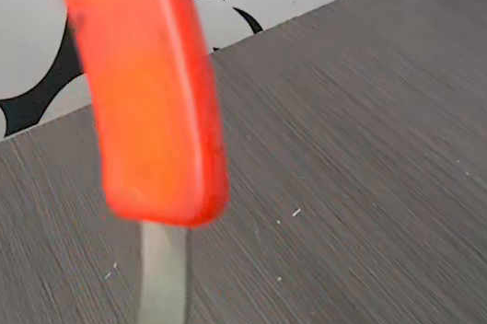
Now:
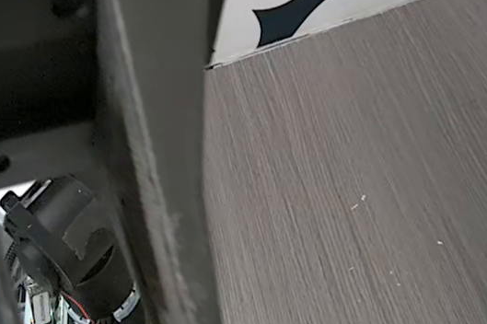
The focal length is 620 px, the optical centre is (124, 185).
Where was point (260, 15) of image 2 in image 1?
[3, 105]
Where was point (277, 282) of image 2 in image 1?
out of view
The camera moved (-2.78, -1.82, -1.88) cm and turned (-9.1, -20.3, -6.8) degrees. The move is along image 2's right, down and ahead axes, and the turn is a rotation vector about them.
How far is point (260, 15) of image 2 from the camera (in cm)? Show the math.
In image 1: (3, 105)
Lens distortion: small, but non-square pixels can throw off triangulation
Depth ≈ 71.9 cm
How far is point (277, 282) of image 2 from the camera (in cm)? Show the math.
In image 1: out of view, so can't triangulate
Depth ≈ 49.1 cm
